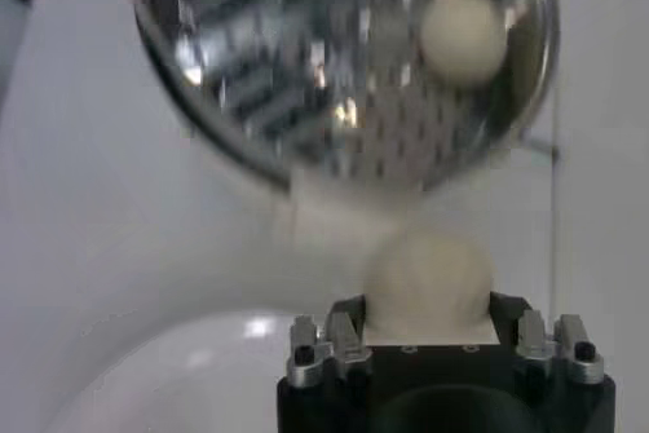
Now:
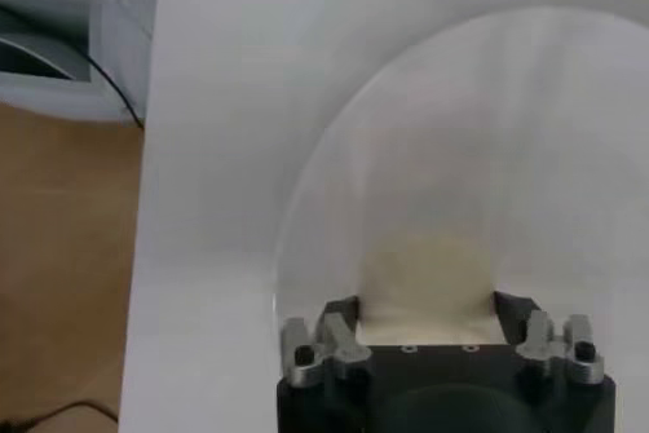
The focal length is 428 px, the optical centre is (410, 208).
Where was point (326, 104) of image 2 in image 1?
[74, 378]
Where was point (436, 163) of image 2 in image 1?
[154, 410]
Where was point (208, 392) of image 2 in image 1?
out of view
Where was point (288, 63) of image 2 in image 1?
[47, 355]
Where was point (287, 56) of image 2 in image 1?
[46, 350]
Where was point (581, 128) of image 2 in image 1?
[259, 374]
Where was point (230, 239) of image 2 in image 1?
out of view
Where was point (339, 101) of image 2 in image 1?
[85, 375]
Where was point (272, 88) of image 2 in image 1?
[31, 373]
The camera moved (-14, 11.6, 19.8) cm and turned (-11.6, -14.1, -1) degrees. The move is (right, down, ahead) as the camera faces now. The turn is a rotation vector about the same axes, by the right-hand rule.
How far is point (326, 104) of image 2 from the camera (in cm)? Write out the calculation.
Match in image 1: (74, 378)
Lens distortion: small
Corrected for the turn = (74, 378) rotated by (11.6, 14.1, 1) degrees = (229, 264)
Disparity in y = 264 − 104 = 160 px
Pixels from centre = 264 − 208 = 56 px
Depth = (focal length × move down − pixels from centre × move ahead) ÷ disparity = (428 × 11.6 − 56 × 19.8) ÷ 160 = (4964.8 − 1108.8) ÷ 160 = 3856 ÷ 160 = 24.1 cm
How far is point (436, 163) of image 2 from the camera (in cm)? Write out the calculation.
Match in image 1: (154, 410)
Lens distortion: small
Corrected for the turn = (154, 410) rotated by (11.6, 14.1, 1) degrees = (290, 295)
Disparity in x = 290 − 436 = -146 px
Pixels from centre = 290 − 410 = -120 px
Depth = (focal length × move right − pixels from centre × move ahead) ÷ disparity = (428 × (-14) − (-120) × 19.8) ÷ (-146) = (-5992 − (-2376)) ÷ (-146) = -3616 ÷ (-146) = 24.8 cm
